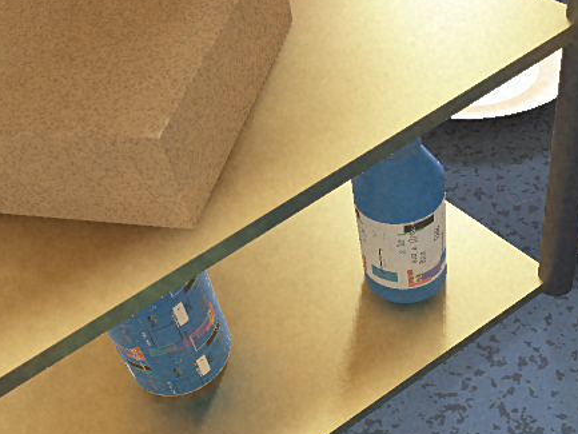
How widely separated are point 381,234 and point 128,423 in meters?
0.203

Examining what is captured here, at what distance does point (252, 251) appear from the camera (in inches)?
21.64

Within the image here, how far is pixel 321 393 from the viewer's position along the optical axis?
0.453 metres

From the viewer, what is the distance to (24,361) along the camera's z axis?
10.45 inches

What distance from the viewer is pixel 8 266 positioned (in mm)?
305

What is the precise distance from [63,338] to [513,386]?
289 millimetres

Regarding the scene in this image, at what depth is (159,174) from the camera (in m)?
0.281

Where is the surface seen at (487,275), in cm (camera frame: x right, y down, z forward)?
(13.1, 3.9, 49.9)

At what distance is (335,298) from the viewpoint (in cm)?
50.5

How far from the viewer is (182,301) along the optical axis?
16.23 inches

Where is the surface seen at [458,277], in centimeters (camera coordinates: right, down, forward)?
(11.3, 4.1, 50.2)

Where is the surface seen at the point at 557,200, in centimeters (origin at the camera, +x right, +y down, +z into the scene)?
(15.1, -0.9, 43.4)

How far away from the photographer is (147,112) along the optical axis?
278 millimetres

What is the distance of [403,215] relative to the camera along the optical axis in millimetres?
435
